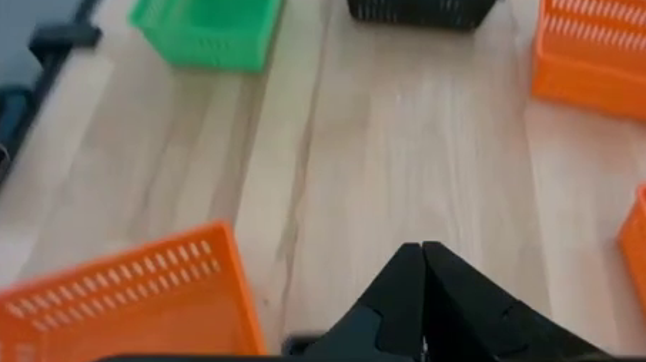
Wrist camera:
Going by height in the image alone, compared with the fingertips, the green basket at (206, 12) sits higher.
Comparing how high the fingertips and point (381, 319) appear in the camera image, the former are higher.
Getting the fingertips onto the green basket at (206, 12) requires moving 17.8 cm to the left, 5.2 cm up and 38.9 cm forward.
